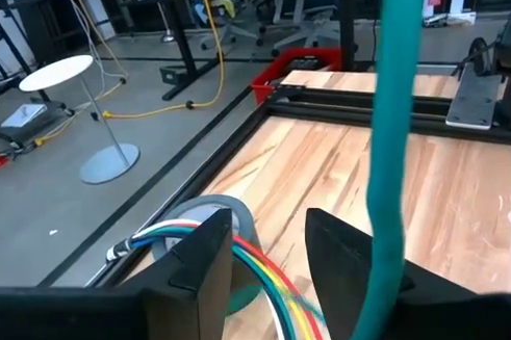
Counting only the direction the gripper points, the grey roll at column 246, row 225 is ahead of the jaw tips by 0.20 meters.
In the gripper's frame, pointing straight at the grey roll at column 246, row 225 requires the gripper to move down.
